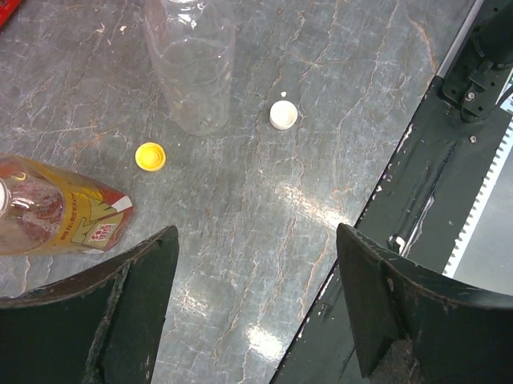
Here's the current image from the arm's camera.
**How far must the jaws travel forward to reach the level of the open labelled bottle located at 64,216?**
3.7 centimetres

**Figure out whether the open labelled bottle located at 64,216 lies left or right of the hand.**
left

